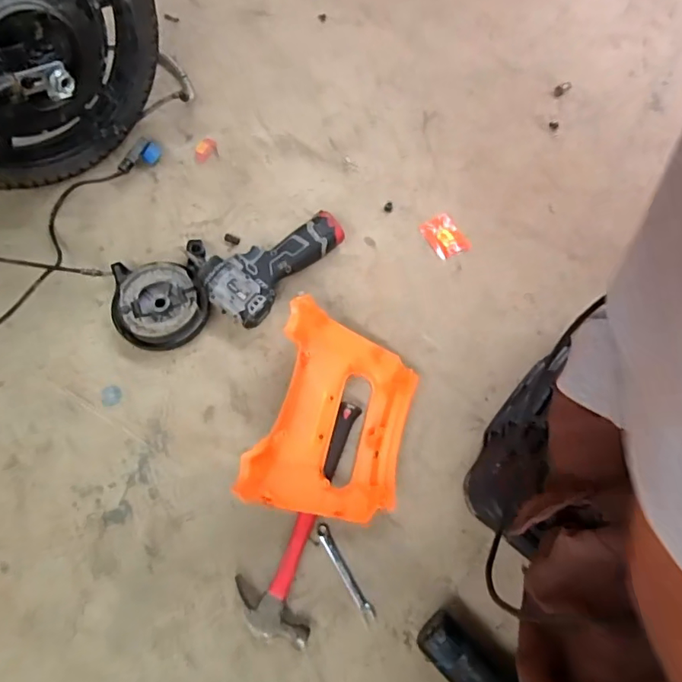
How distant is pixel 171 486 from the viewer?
63.4 centimetres

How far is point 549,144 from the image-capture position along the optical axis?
2.751 ft

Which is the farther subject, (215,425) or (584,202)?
(584,202)

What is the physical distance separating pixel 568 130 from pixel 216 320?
0.643 metres

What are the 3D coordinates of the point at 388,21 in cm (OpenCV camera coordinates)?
(8.4, -56.2, 91.1)

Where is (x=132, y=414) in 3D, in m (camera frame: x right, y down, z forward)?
(-0.267, 0.094, 0.660)

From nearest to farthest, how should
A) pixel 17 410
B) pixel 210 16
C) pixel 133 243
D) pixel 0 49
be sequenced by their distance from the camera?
pixel 0 49, pixel 17 410, pixel 133 243, pixel 210 16

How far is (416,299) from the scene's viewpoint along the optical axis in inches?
28.87

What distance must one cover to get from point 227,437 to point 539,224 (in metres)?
0.545

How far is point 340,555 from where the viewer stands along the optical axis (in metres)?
0.609

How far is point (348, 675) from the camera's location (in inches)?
22.60

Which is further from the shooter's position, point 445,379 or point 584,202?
point 584,202

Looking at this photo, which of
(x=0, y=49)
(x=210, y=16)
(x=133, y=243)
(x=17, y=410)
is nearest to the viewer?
(x=0, y=49)

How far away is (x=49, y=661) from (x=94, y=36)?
74.1 cm

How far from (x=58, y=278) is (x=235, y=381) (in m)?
0.292

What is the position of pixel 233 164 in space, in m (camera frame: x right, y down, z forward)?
(-0.166, -0.272, 0.796)

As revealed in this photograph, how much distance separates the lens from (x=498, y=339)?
711 millimetres

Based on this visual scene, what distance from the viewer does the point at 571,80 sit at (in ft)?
2.895

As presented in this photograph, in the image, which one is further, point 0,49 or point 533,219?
point 533,219

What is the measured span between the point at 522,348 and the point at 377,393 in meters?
0.211

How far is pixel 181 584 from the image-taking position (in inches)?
23.65

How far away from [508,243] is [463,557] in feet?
1.445

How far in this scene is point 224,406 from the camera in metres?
0.670
